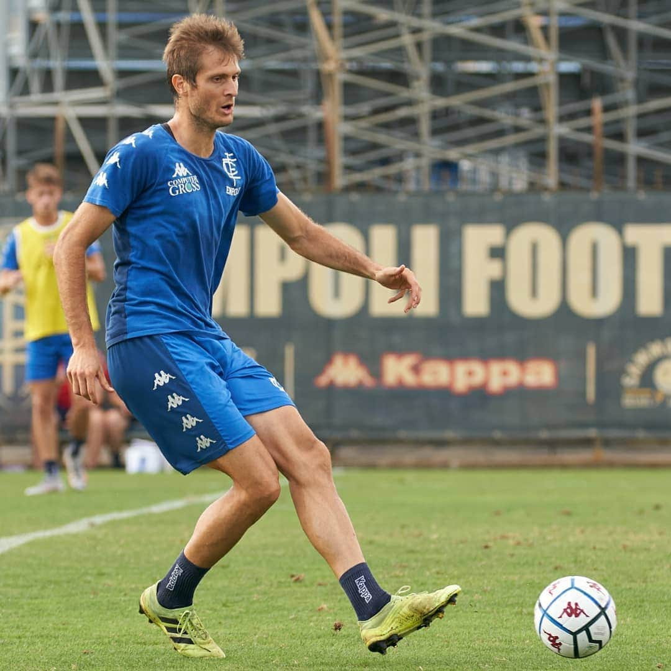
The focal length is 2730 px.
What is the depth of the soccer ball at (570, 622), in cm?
939.1
